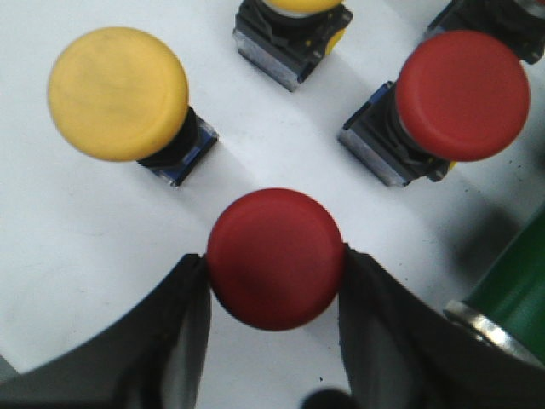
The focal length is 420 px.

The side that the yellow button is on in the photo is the left.
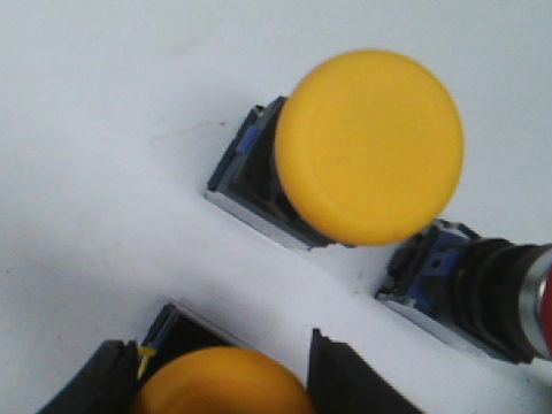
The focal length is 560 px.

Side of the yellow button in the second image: right.
